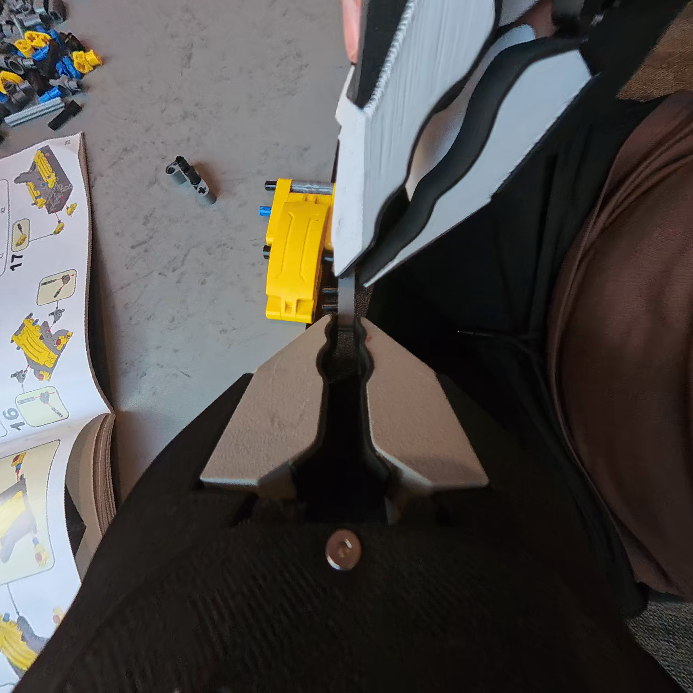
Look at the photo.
1. is the spot at pixel column 495, row 350 behind the spot at pixel column 205, row 289 depth-wise
Return a boolean.
true
2. I need the actual distance from the grey table located at column 187, row 262 to the open instruction booklet located at column 37, row 300, not the on-screen one. Report lengths in centimetres. Roughly is fine.
roughly 8 cm
3. how far between the small grey connector located at column 191, row 182 and the yellow brick assembly located at column 296, row 255
Report lengths in centimetres. Roughly is fine.
roughly 8 cm
4. Which is the more faraway one, the yellow brick assembly located at column 296, row 255 or the grey table located at column 187, row 262?
the grey table
5. What depth would a depth sensor at the camera report for the small grey connector located at column 191, row 182 in centimetres? Roughly is fine.
roughly 16 cm
